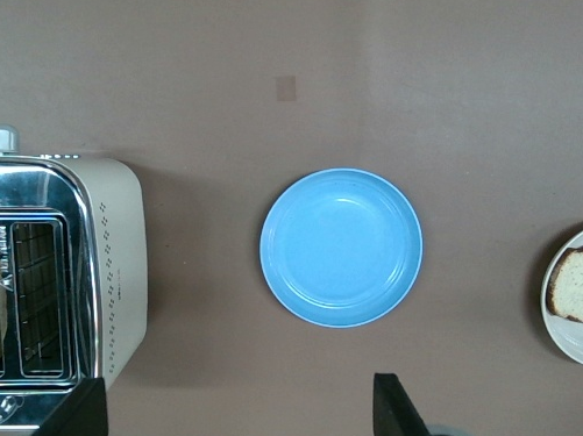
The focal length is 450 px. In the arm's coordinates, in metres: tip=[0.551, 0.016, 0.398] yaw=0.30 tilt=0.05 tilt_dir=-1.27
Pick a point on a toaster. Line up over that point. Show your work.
Toaster: pixel (111, 269)
Going straight down, the gripper lands at: (263, 219)
Offset right in the picture ~ -0.142 m
Offset up in the picture ~ -0.023 m
Picture right, in the arm's axes = (cos(yaw), sin(yaw)) = (cos(0.30), sin(0.30)) = (0.955, 0.296)
Picture up, in the arm's axes = (-sin(yaw), cos(yaw)) = (-0.296, 0.955)
Move = offset right * picture right + offset up * picture up = -0.142 * (0.955, 0.296) + (-0.023) * (-0.296, 0.955) = (-0.129, -0.064) m
New position = tip + move = (0.551, 0.016) + (-0.129, -0.064) = (0.422, -0.048) m
Length of the move = sqrt((-0.129)**2 + (-0.064)**2) = 0.144 m
Already lined up (within 0.02 m)? 0.144 >= 0.02, so no
